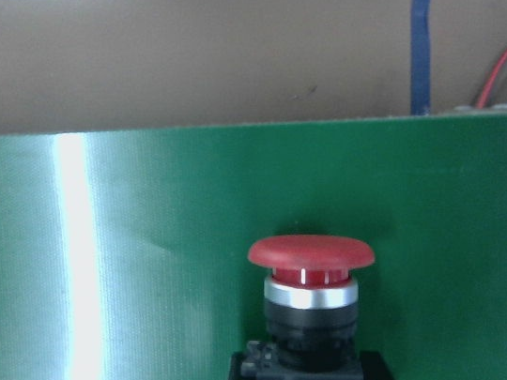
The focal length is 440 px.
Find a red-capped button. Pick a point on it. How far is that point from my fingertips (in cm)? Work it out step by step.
Where the fingertips would meet: at (306, 378), depth ≈ 16.0 cm
Red-capped button: at (302, 261), depth ≈ 13.4 cm
Ahead = object depth - fingertip depth = 13.4 - 16.0 = -2.6 cm
Right of the fingertips ≈ -0.3 cm
Down from the fingertips ≈ -4.5 cm
Total distance = √(ahead² + right² + down²) = √((-2.6)² + (-0.3)² + (-4.5)²) = 5.2 cm
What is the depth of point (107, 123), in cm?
23.0
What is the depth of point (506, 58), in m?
0.227
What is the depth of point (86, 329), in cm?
16.3
